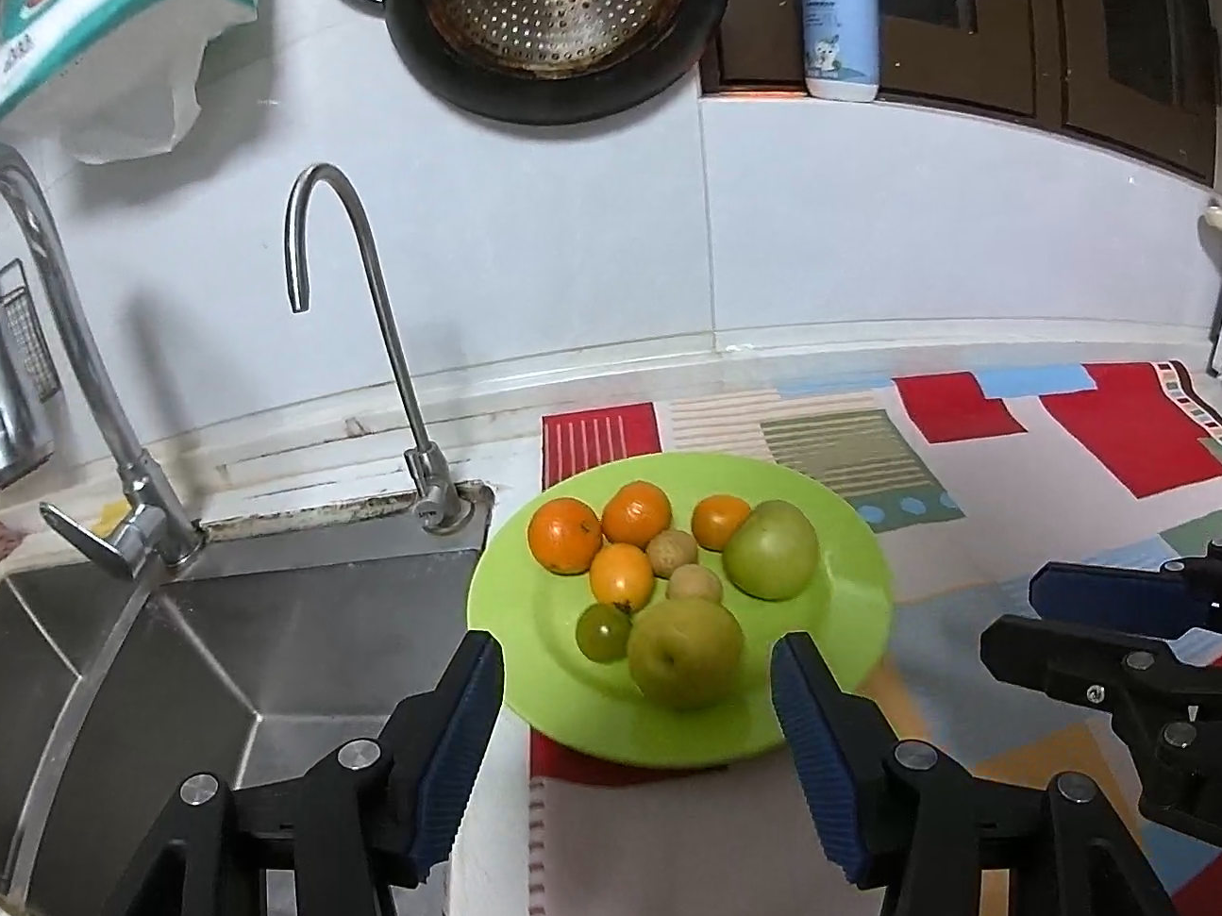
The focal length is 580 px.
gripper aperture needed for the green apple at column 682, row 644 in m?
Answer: 0.047
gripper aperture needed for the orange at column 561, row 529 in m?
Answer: 0.040
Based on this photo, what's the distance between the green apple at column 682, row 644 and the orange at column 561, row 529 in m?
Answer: 0.108
